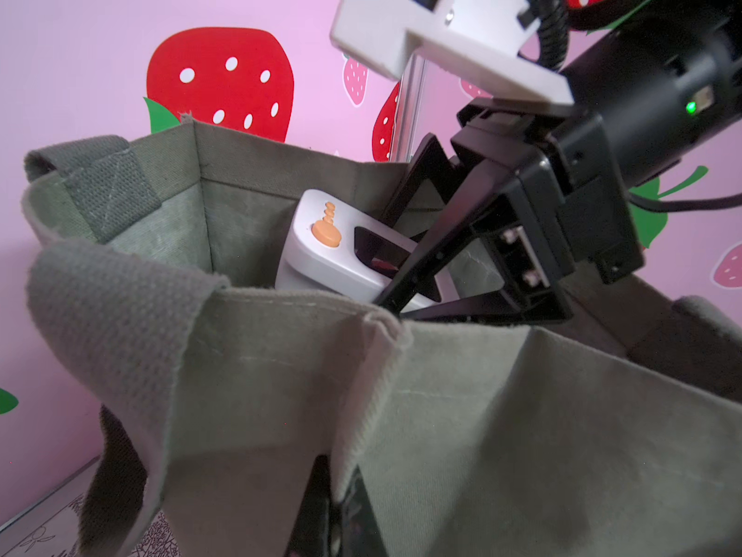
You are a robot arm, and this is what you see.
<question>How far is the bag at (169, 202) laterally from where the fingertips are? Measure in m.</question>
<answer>0.101 metres left or so.</answer>
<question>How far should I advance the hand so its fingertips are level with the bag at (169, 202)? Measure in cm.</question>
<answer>I'd say 12.3 centimetres.</answer>
